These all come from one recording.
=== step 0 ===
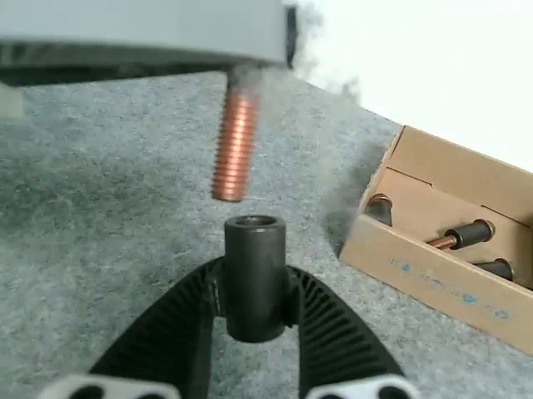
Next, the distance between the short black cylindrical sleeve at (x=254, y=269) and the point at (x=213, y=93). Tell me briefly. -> roughly 37.1 centimeters
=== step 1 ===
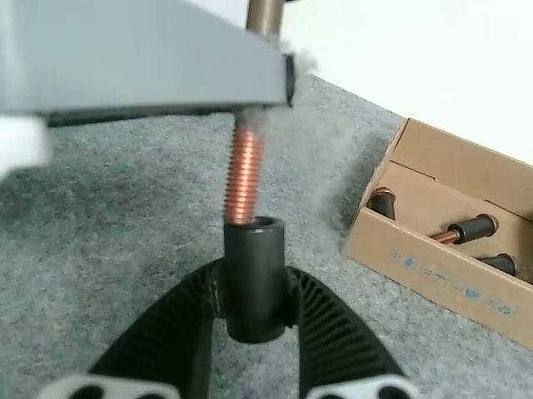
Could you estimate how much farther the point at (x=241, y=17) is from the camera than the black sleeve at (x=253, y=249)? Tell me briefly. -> Close to 40.3 centimeters.
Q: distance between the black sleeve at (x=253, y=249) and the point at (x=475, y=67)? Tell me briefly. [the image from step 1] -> About 40.0 centimeters, straight-line.
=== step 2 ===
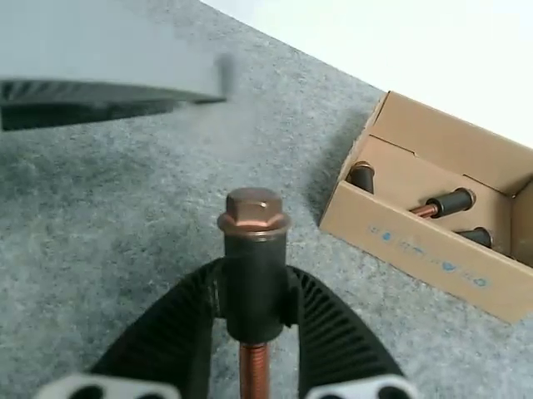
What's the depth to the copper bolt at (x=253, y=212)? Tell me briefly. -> It's roughly 11.1 centimeters from the lens.
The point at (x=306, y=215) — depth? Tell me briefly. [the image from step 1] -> About 31.8 centimeters.
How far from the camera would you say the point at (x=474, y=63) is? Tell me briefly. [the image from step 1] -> It's roughly 40.3 centimeters from the lens.
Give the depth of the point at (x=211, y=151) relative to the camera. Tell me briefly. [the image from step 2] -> Around 31.9 centimeters.
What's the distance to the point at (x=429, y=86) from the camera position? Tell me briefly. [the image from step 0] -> 43.7 centimeters or so.
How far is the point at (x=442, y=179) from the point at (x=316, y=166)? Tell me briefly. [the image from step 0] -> That's roughly 12.5 centimeters.
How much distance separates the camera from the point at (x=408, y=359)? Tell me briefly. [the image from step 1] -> That's 24.0 centimeters.
